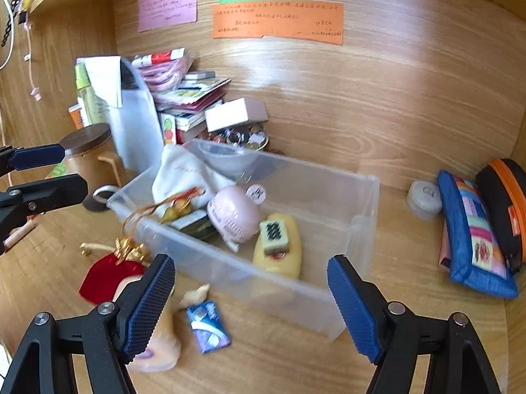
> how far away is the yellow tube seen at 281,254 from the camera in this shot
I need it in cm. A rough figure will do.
Depth: 23 cm.
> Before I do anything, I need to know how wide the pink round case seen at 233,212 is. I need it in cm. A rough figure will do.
That'd be about 6 cm.
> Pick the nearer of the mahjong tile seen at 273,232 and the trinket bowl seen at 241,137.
Pretty sure it's the mahjong tile.
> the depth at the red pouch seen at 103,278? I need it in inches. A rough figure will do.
About 9 in.
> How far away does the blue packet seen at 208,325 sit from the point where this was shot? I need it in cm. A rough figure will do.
About 20 cm.
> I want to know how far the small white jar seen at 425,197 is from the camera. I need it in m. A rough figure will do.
The small white jar seen at 425,197 sits about 0.30 m away.
